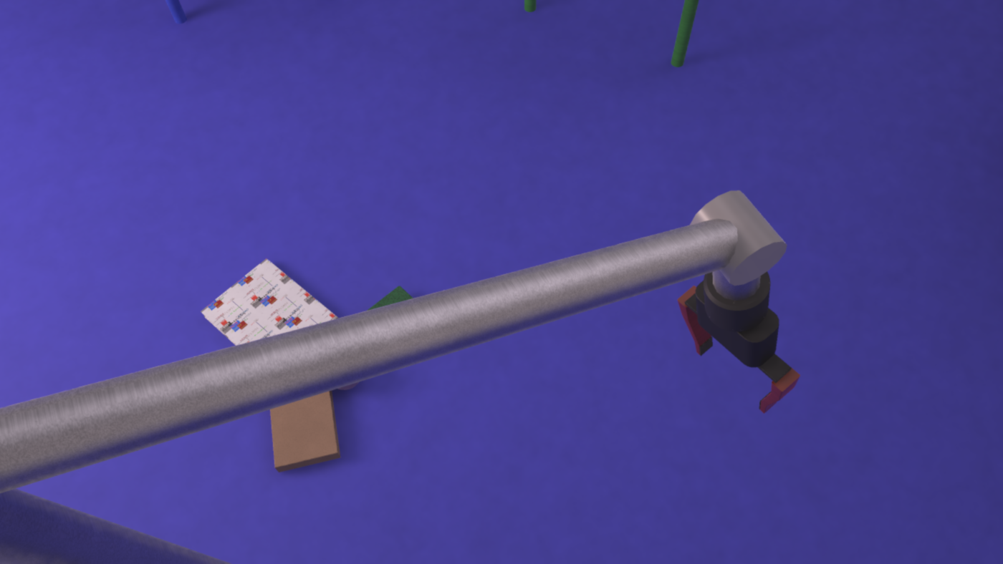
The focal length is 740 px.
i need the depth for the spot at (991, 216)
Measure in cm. 140.3 centimeters
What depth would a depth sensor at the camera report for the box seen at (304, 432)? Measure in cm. 116.5 centimeters
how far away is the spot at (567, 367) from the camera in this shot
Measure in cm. 124.5 centimeters
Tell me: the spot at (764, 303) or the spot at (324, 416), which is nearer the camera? the spot at (764, 303)
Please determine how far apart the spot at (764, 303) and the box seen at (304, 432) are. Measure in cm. 77.7 centimeters
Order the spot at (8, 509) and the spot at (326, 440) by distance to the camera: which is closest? the spot at (8, 509)
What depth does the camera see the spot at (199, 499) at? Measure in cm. 113.4 centimeters
